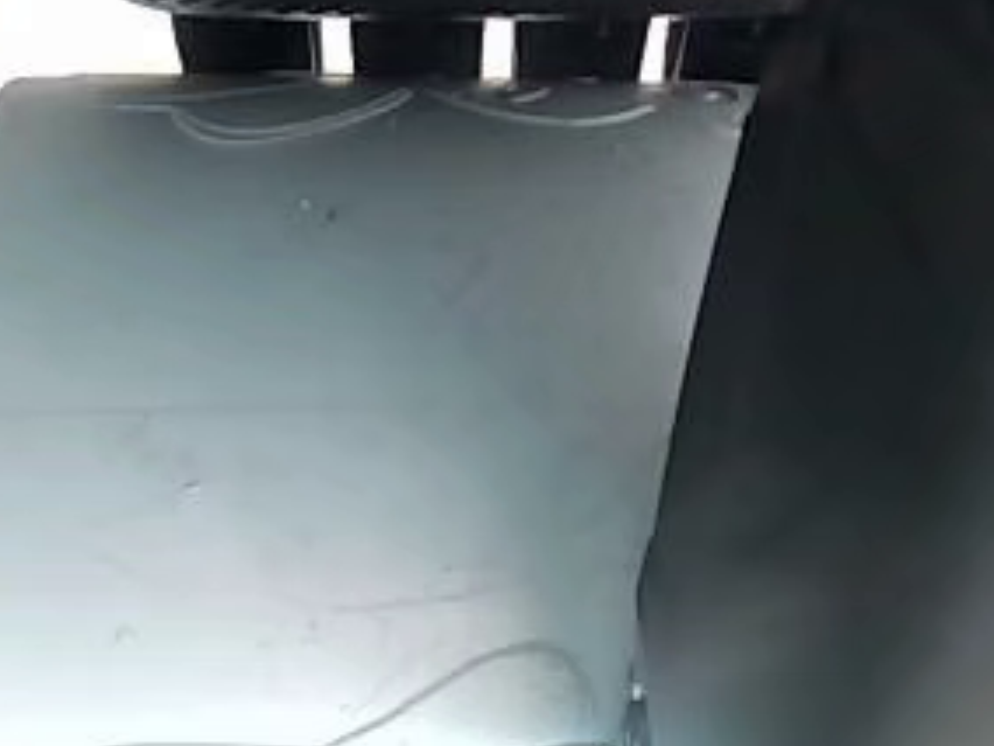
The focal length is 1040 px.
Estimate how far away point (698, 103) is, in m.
0.087
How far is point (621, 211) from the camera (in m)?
0.080
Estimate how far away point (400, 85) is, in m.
0.090
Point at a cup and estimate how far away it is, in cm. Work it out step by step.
Location: (320, 432)
Edge pixels: (343, 82), (343, 733)
Size in the image = 733 - 82 = 651 px
True size ≈ 5.2 cm
Depth = focal length × true size / size in the image = 1040 × 5.2 / 651 = 8.3 cm
